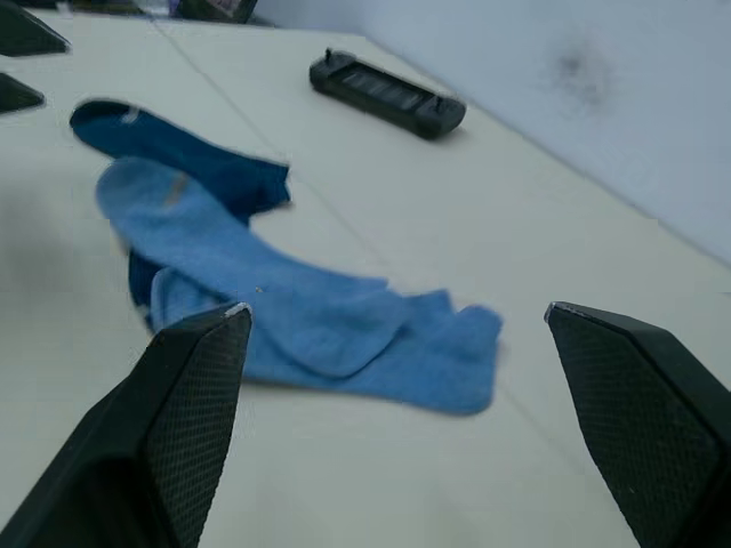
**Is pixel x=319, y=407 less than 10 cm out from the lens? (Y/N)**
N.

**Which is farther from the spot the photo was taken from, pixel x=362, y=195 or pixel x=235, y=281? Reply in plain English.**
Pixel x=362, y=195 is further.

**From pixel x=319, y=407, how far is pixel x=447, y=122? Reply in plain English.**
Best guess: 42.9 cm.

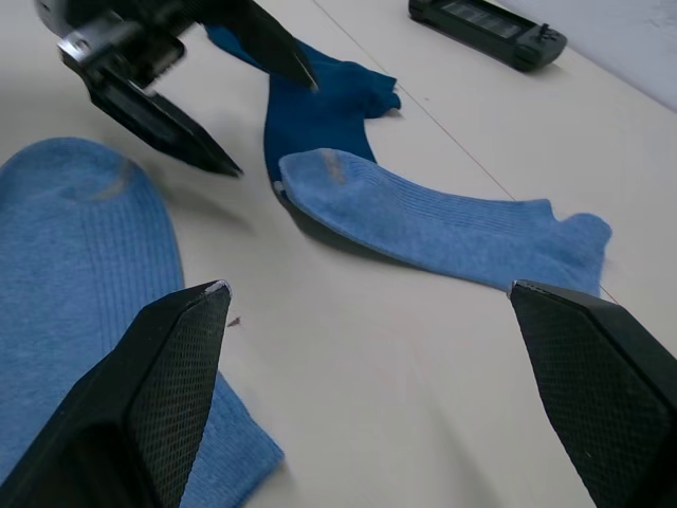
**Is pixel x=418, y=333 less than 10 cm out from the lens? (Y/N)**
N.

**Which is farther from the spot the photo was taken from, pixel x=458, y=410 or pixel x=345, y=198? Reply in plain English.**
Pixel x=345, y=198 is further.

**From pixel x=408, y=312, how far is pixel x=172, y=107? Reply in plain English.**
Best guess: 16.6 cm.

